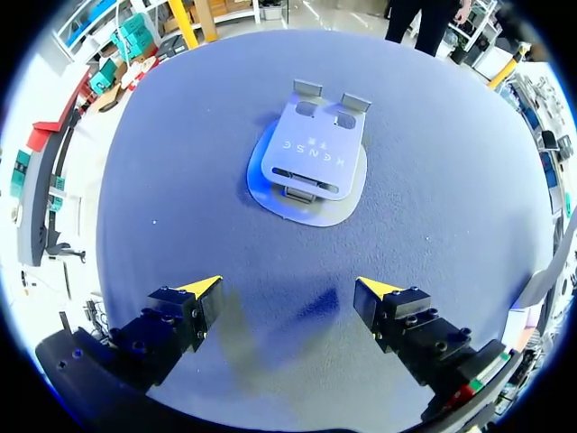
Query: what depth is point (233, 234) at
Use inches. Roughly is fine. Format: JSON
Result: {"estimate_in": 5}
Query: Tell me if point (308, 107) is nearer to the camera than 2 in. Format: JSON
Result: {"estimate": false}
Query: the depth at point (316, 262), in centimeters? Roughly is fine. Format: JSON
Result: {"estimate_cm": 12}
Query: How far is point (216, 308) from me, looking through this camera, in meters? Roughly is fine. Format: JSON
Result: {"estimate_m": 0.10}
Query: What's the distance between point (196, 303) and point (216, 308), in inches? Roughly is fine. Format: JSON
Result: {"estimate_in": 1}
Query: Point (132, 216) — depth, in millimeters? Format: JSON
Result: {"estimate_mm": 126}
